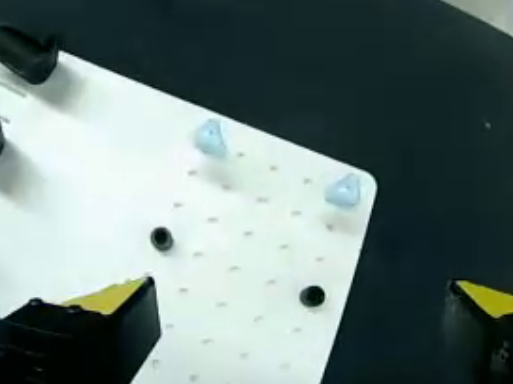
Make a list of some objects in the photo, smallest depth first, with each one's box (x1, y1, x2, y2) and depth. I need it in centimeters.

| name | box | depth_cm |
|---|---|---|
| light blue plastic piece | [194, 119, 228, 158] | 18.2 |
| light blue plastic piece | [324, 173, 360, 209] | 18.8 |

